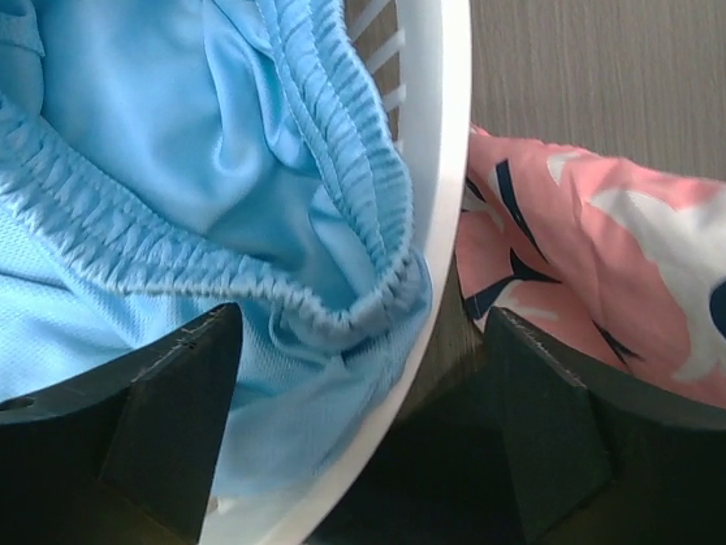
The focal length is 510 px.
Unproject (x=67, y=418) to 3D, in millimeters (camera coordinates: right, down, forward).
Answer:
(-39, 19, 68)

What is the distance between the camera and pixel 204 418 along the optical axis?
4.73 inches

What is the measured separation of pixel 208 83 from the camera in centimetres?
19.4

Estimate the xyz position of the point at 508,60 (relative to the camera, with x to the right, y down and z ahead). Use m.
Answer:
(0.103, -0.151, 0.357)

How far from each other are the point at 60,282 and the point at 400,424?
0.224 meters

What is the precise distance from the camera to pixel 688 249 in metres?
0.155

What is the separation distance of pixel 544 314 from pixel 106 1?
0.293m

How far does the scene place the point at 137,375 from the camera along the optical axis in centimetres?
9.2

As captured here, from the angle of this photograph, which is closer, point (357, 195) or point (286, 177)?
point (357, 195)

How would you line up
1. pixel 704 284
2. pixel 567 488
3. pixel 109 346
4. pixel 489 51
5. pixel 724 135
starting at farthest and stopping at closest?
pixel 724 135 > pixel 489 51 > pixel 109 346 > pixel 704 284 > pixel 567 488

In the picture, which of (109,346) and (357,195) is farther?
(109,346)

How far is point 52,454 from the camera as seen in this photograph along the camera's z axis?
63 millimetres

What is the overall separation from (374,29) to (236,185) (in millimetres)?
95

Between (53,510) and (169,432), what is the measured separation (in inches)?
1.34

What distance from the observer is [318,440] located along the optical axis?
0.160m

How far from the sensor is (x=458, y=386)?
1.085 ft

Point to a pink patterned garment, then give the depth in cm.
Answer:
(603,247), 19.0 cm

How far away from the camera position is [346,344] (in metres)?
0.158
